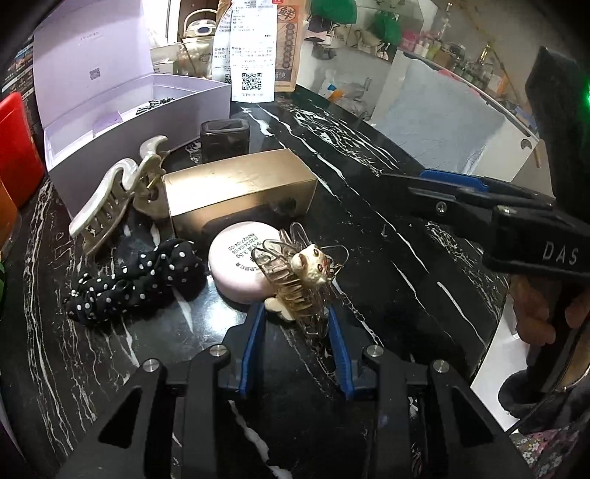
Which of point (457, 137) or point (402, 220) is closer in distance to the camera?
point (402, 220)

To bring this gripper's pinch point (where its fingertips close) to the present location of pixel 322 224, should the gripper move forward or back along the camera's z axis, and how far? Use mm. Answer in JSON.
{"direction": "forward", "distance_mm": 49}

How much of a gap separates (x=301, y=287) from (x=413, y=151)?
2.893 ft

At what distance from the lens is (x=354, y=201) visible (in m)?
0.204

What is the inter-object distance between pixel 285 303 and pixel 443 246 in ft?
0.591

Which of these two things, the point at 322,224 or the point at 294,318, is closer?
the point at 294,318

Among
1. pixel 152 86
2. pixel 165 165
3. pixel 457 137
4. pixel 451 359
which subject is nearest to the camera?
pixel 451 359

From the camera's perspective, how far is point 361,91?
5.767ft

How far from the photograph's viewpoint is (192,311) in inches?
4.76

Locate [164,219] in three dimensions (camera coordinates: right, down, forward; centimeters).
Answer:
(-10.0, -2.4, 15.5)

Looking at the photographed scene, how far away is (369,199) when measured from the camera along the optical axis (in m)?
0.211

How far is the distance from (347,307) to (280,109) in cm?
31.4

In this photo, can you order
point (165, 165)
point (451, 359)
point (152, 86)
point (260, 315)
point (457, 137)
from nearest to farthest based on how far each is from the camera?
point (260, 315) → point (451, 359) → point (165, 165) → point (152, 86) → point (457, 137)

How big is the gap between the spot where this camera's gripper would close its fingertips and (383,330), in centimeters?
6.3

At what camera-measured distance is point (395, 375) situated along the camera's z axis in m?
0.062

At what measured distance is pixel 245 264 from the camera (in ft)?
0.393

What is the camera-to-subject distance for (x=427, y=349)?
0.131 m

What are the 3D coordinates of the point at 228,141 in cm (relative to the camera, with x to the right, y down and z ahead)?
(-5.5, -9.1, 16.9)

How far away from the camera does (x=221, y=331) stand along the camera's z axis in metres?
0.118

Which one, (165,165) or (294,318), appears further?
(165,165)

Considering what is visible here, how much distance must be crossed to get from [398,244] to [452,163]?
0.731 metres

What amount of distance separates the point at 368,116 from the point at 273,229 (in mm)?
2004

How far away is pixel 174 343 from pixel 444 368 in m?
0.131

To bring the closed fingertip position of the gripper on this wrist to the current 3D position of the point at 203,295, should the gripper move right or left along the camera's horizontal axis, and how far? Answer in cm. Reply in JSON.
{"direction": "left", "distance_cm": 5.4}

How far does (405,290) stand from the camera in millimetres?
157

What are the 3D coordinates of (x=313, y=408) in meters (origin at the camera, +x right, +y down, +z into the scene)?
(0.011, 0.087, 0.101)

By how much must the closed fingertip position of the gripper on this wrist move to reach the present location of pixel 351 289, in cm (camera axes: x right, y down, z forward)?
(4.0, -0.8, 1.9)
